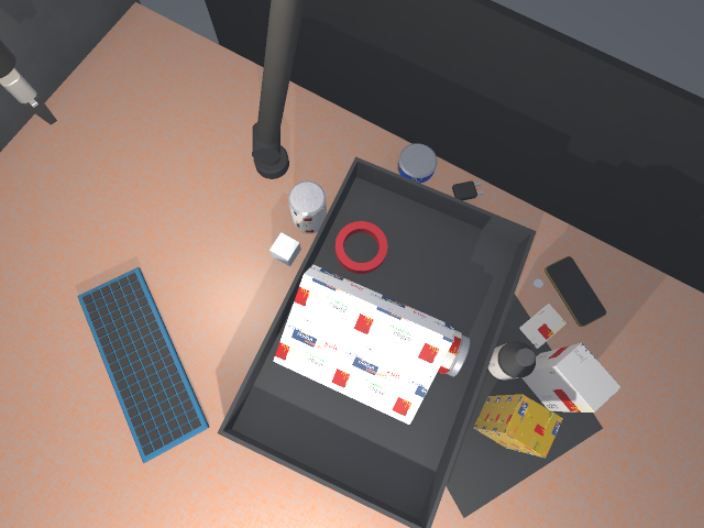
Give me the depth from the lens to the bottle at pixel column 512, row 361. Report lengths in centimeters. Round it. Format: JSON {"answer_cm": 84}
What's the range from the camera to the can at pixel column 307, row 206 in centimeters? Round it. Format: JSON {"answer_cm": 92}
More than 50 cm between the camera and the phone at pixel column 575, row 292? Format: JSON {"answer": true}
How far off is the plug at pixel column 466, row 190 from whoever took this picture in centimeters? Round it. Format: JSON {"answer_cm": 104}
